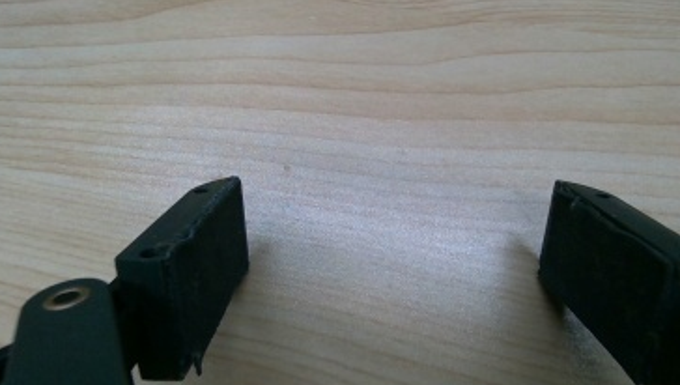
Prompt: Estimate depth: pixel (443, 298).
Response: 3.8 inches

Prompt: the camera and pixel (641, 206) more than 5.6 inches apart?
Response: Nope

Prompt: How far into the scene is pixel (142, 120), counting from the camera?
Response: 5.0 inches

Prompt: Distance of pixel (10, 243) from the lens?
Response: 4.3 inches

